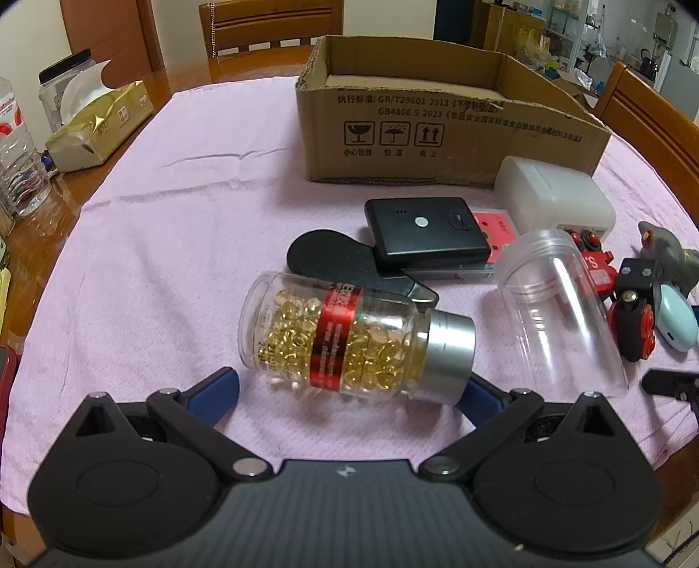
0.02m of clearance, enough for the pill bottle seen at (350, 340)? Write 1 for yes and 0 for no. 0
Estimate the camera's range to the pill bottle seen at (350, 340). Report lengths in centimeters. 11.9cm
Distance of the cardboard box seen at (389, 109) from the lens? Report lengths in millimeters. 183mm
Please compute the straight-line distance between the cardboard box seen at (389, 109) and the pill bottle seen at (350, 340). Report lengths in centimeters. 15.1cm
